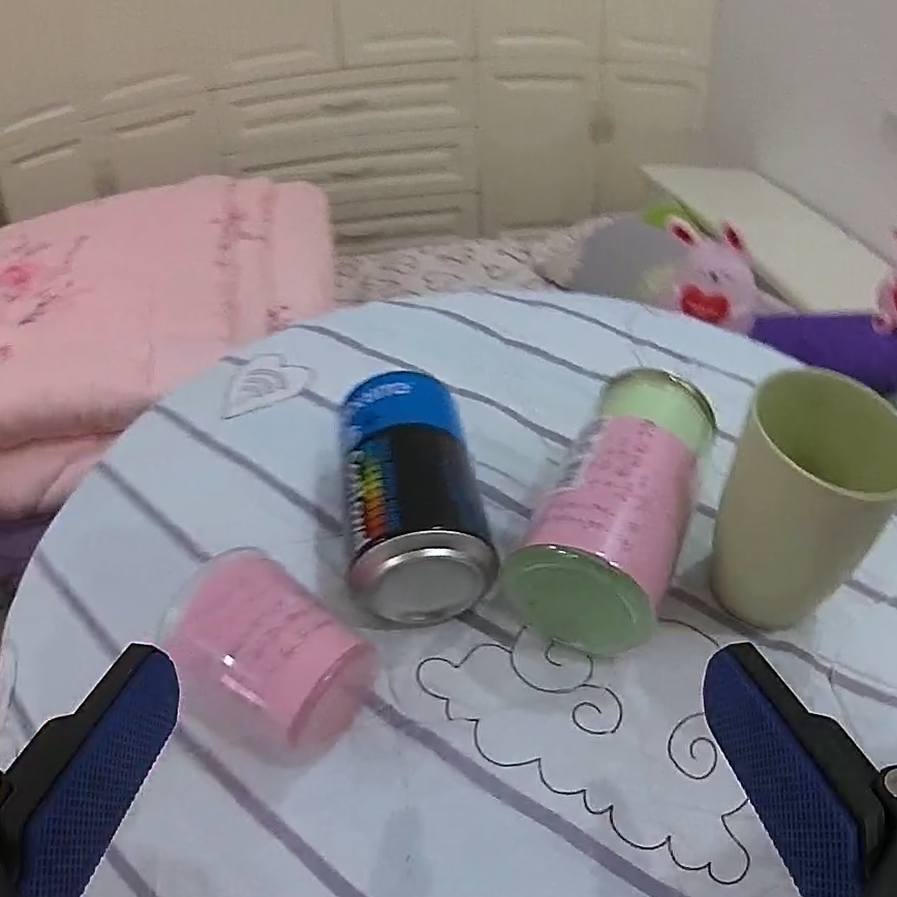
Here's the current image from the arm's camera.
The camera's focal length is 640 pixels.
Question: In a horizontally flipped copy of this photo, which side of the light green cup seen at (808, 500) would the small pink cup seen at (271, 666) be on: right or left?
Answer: right

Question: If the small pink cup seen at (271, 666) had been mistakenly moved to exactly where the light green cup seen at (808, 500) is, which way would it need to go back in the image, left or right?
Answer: left

